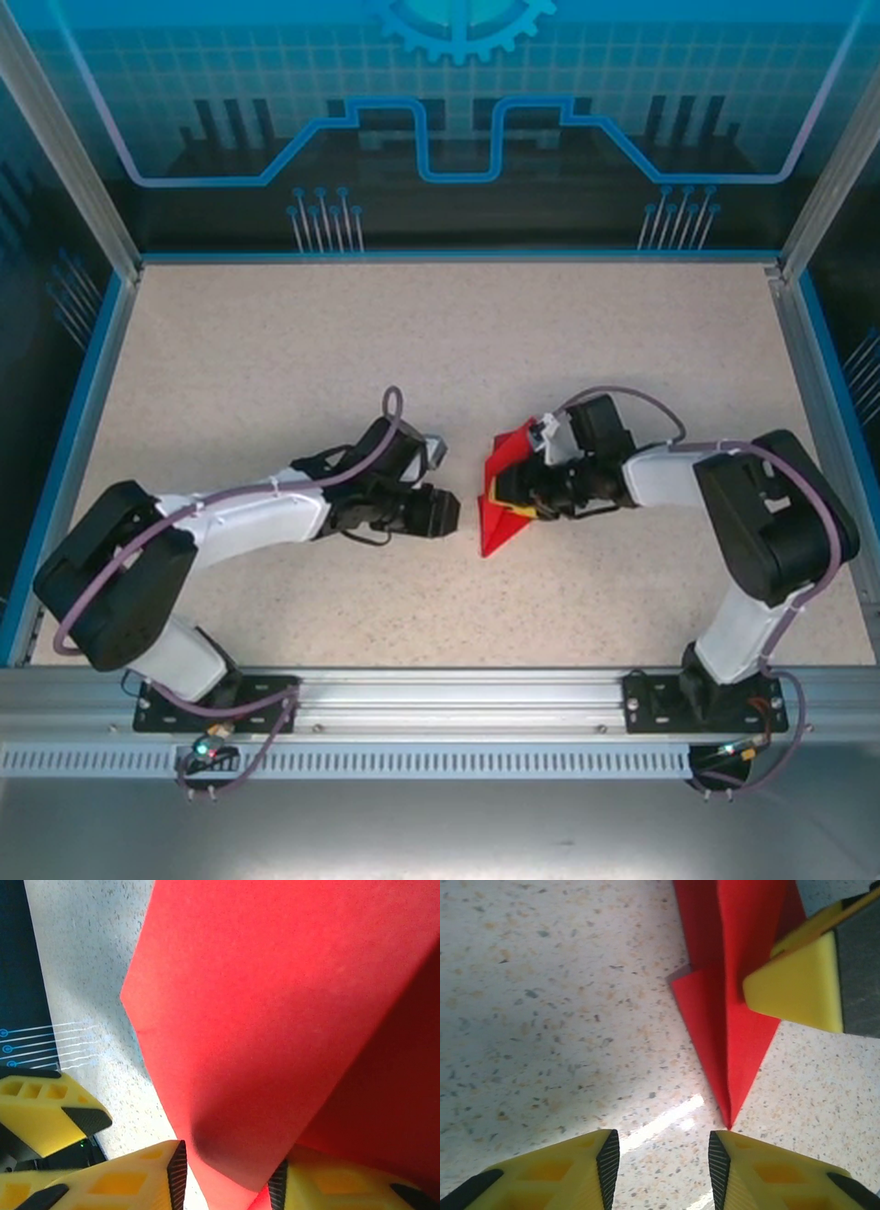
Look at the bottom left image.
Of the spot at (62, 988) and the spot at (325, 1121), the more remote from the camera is the spot at (62, 988).
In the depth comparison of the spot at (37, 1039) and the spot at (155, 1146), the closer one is the spot at (155, 1146).
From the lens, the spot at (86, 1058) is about 0.38 m away.
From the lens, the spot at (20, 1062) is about 0.64 m away.
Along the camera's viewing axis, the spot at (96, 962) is 0.25 m out.
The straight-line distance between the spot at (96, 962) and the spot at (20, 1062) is 0.53 m.
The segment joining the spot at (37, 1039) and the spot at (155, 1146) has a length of 0.68 m.
